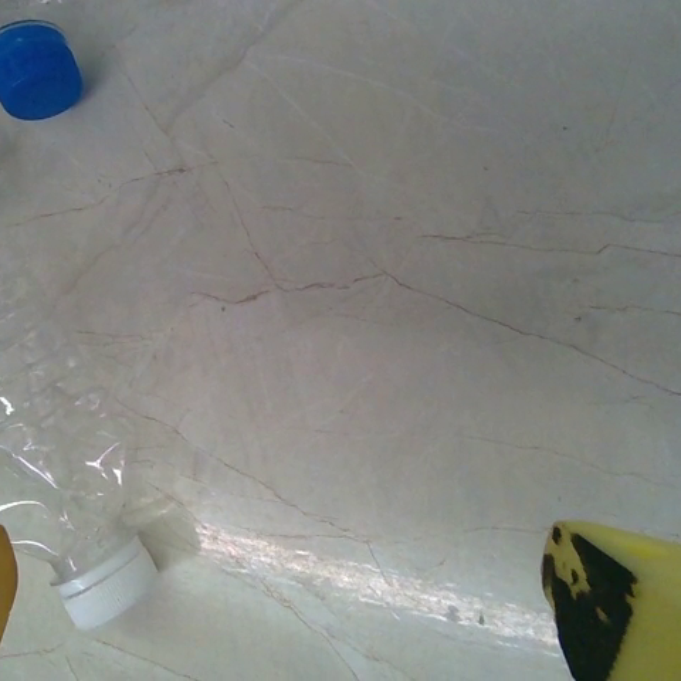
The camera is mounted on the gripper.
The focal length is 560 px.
Fingertips to the white-capped bottle @ (7,410), what's the distance, in cm? Number only.
=> 12.5
